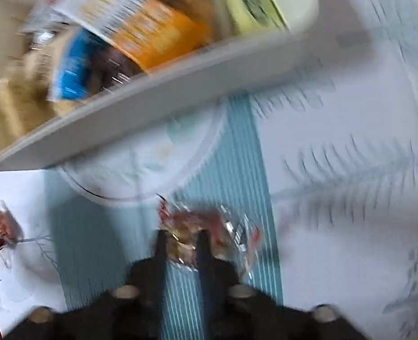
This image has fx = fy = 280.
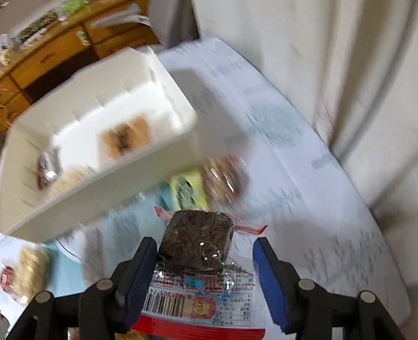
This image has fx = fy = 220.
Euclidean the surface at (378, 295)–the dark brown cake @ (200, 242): 24.6 centimeters
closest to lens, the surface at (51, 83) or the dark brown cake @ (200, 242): the dark brown cake @ (200, 242)
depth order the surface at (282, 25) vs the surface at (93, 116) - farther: the surface at (93, 116)
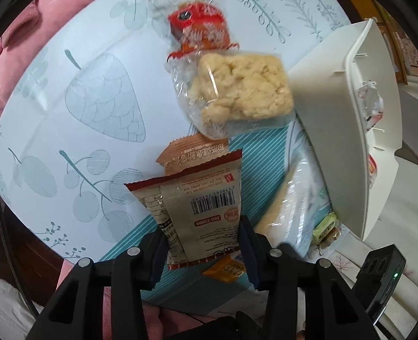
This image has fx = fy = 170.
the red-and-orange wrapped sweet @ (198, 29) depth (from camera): 9.1 centimeters
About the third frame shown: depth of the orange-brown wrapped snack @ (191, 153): 13.4 centimeters
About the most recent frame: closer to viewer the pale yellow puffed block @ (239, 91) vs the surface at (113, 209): the pale yellow puffed block @ (239, 91)
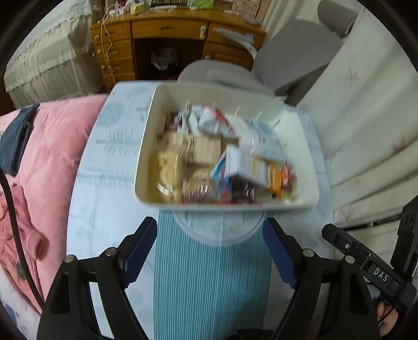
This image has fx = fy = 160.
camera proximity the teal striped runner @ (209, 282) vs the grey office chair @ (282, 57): the teal striped runner
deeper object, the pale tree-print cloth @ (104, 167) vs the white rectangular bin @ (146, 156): the pale tree-print cloth
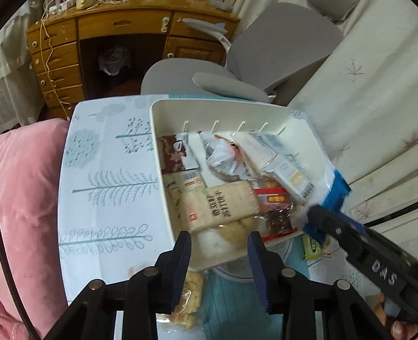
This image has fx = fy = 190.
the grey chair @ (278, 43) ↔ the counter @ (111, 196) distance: 71.7 centimeters
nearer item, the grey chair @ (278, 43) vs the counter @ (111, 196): the counter
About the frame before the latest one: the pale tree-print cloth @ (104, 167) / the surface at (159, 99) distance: 18.4 centimeters
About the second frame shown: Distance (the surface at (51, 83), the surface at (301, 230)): 152.3 centimeters
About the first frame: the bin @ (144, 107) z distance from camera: 18.7 centimeters
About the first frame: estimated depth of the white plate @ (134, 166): 23.8 centimeters
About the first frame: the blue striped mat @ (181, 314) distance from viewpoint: 21.9 centimeters
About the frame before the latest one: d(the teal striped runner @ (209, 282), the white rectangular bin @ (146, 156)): 24.9 centimeters
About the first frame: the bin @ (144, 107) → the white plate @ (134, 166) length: 6.8 centimeters
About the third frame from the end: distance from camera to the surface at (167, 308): 20.6 centimeters
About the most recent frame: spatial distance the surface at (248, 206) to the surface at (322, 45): 54.1 centimeters
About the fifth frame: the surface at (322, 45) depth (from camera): 40.4 centimeters
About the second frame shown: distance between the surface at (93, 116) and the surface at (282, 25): 36.2 centimeters
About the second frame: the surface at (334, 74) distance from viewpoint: 20.1 centimeters
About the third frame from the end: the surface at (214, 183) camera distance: 9.2 centimeters
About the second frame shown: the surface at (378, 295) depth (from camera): 17.4 centimeters
